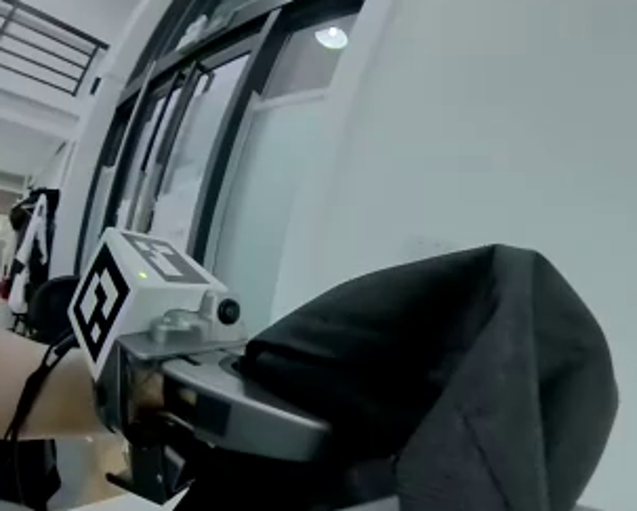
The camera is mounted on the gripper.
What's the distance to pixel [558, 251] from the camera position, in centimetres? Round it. Roughly 43 centimetres.
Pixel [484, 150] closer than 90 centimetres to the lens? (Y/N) Y.
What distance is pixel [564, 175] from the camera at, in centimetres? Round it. Estimated at 45 centimetres.
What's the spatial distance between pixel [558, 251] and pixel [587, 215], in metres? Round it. I get 0.08 metres.
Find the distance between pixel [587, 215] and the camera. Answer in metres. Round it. About 0.41 metres.
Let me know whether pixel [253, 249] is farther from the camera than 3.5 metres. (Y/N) N.
